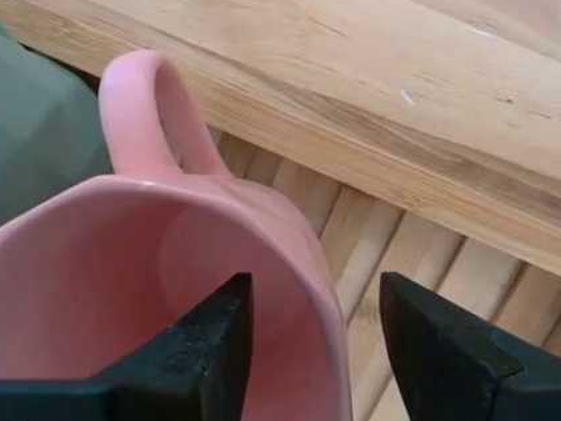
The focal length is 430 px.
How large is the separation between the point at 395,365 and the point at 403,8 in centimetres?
13.5

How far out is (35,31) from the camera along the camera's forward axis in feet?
0.58

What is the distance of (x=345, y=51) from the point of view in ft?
0.57

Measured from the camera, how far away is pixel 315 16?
17.2 cm

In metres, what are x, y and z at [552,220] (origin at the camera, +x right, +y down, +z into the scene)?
(0.110, 0.004, 0.174)

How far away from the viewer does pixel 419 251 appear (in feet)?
0.59

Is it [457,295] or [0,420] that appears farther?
[457,295]

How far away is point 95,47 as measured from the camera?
6.86 inches

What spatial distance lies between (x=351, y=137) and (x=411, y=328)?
105mm

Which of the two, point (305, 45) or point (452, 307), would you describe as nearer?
point (452, 307)

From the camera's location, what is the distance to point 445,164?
6.89 inches

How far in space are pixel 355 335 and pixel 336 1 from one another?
0.454ft

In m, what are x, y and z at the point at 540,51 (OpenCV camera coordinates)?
(0.099, -0.061, 0.165)

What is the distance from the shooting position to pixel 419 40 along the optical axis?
16.9cm

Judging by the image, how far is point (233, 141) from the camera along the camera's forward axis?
0.18m

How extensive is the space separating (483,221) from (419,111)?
5.0 cm

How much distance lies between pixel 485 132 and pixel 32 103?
0.16 metres

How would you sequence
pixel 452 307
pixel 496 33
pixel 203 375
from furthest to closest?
pixel 496 33, pixel 452 307, pixel 203 375

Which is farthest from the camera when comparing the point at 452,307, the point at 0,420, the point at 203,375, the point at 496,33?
the point at 496,33

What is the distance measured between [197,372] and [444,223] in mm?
127

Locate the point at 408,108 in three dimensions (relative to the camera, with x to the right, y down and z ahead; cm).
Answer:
(5.1, -4.1, 17.3)

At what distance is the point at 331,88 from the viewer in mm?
175

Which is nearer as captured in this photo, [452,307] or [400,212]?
[452,307]
